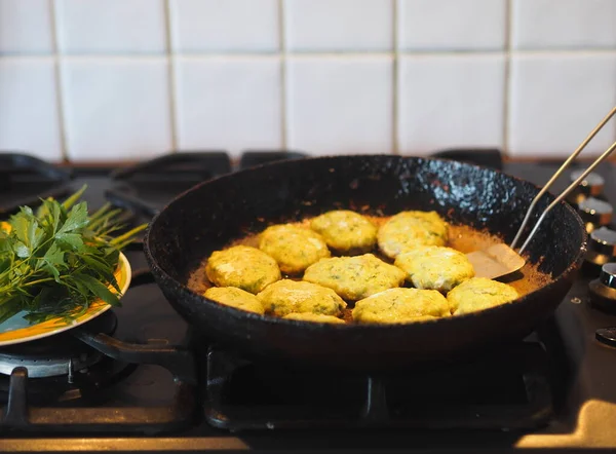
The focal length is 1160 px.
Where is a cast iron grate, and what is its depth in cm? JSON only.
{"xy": [383, 398], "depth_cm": 69.2}
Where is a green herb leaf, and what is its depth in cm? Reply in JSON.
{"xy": [100, 290], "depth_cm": 74.3}
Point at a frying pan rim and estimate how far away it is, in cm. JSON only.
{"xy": [356, 327], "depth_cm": 65.1}
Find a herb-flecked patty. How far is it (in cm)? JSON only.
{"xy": [354, 275], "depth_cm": 81.1}
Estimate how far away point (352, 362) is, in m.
0.669
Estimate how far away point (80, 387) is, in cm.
73.7
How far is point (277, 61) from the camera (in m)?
1.043
